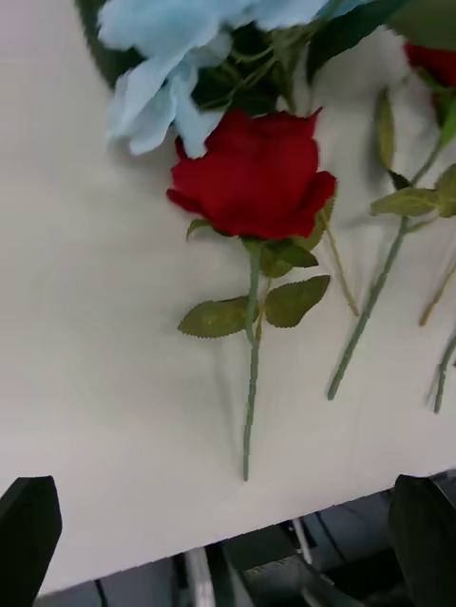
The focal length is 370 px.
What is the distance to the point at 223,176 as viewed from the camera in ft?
0.57

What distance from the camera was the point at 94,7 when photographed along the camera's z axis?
0.575 feet

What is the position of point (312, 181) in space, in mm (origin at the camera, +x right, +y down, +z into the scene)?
(46, -65, 197)

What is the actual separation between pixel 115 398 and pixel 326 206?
203 millimetres

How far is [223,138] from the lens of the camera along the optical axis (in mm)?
170

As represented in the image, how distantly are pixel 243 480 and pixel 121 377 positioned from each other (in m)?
0.17

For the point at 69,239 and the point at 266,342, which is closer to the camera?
the point at 69,239

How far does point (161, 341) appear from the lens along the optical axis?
0.27m

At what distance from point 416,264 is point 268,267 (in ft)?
0.46

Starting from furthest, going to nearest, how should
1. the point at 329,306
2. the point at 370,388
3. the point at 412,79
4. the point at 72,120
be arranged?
the point at 370,388, the point at 329,306, the point at 412,79, the point at 72,120

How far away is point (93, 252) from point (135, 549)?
0.954 feet

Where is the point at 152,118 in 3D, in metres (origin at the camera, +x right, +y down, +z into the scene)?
(-0.030, -0.076, 0.151)

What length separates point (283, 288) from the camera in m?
0.27

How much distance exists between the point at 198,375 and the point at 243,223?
142 millimetres

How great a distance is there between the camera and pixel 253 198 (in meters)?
0.18

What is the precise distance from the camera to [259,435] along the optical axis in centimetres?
33.7

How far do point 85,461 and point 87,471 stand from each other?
1.2 cm

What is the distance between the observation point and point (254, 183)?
176 mm

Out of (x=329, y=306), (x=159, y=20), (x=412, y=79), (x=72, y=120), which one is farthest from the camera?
(x=329, y=306)

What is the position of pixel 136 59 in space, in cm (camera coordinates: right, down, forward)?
(-4.6, -12.5, 18.7)

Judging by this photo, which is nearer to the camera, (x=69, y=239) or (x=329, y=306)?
(x=69, y=239)

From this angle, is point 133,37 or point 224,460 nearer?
point 133,37

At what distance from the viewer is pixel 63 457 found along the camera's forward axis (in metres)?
0.28
